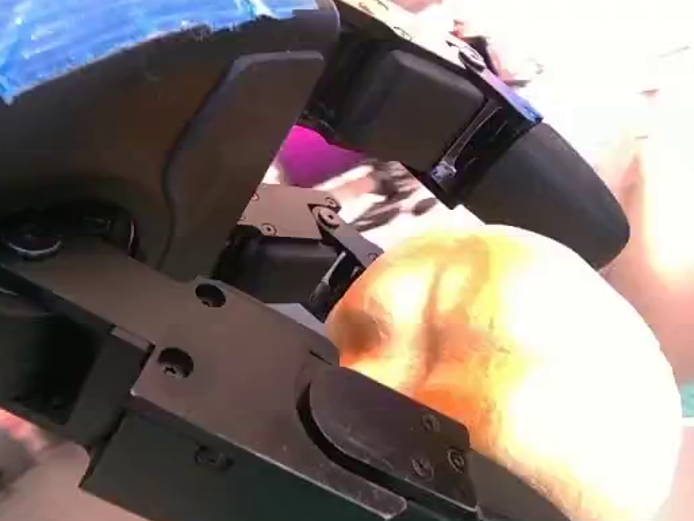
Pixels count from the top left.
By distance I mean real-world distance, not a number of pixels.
pixel (x=99, y=196) to pixel (x=46, y=76) dist: 1.6 centimetres
pixel (x=83, y=161) range from camera: 5.9 centimetres
pixel (x=46, y=76) depth from viewpoint: 5.1 centimetres
pixel (x=83, y=161) ↔ pixel (x=114, y=194) distance: 0.6 centimetres
